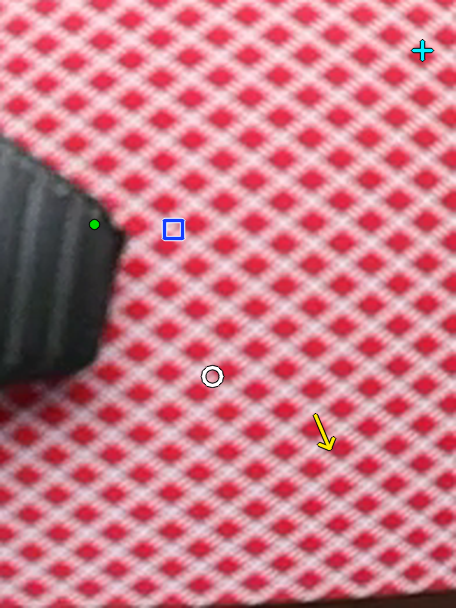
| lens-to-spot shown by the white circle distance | 72 millimetres. |
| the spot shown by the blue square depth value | 70 millimetres. |
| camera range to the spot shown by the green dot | 66 millimetres. |
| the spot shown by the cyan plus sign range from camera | 70 millimetres. |
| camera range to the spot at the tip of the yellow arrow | 73 millimetres. |
